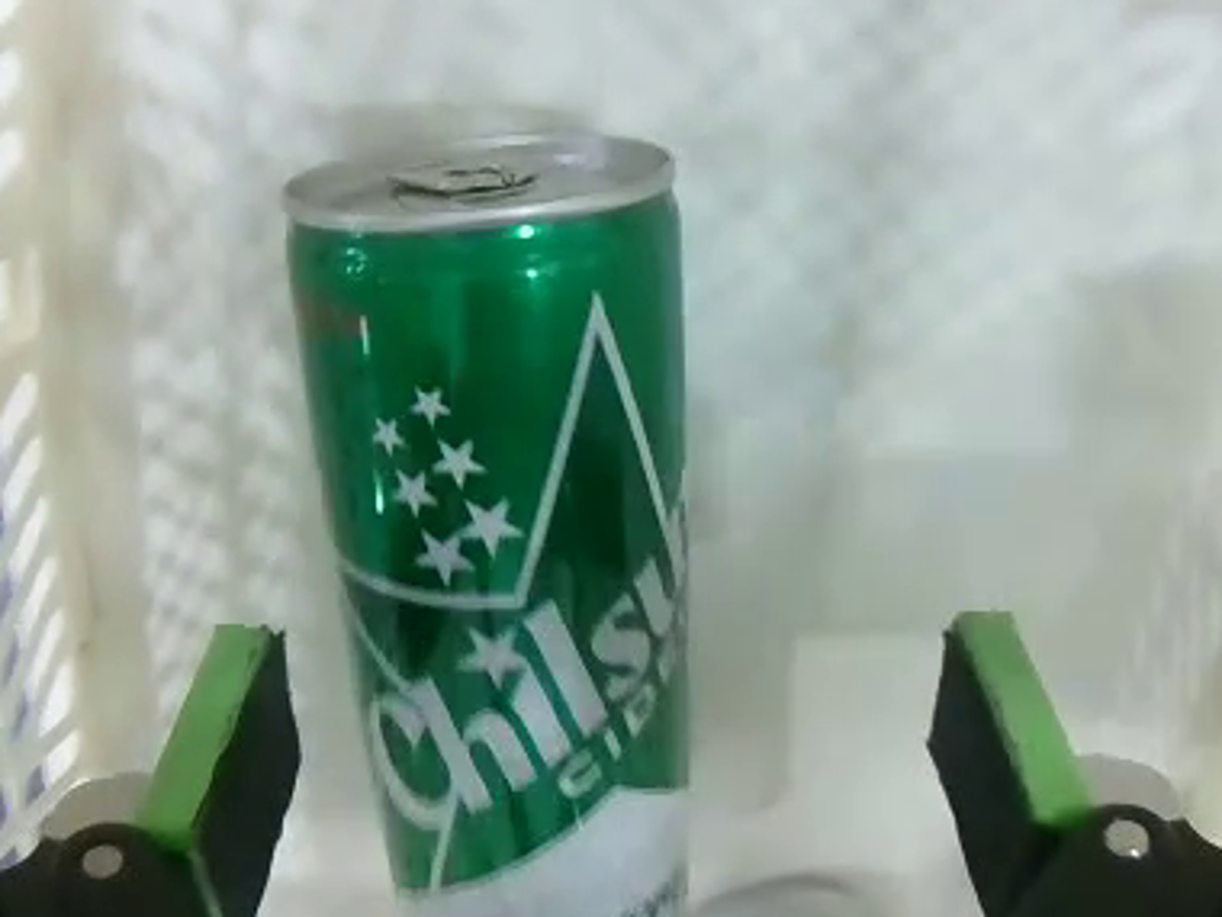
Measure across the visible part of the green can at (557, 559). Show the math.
Physical size ≈ 4.4 cm
Edge pixels: (338, 571), (682, 553)
Size in pixels = √((682 - 338)² + (571 - 553)²) = 344 px
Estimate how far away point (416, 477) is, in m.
0.134
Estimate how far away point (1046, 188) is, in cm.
17.4
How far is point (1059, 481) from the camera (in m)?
0.191
